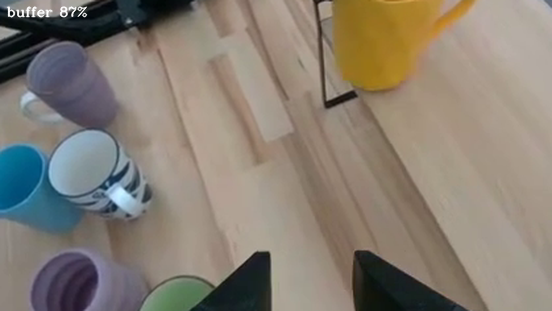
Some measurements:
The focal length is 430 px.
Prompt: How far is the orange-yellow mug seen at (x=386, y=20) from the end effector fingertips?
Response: Roughly 25.3 cm

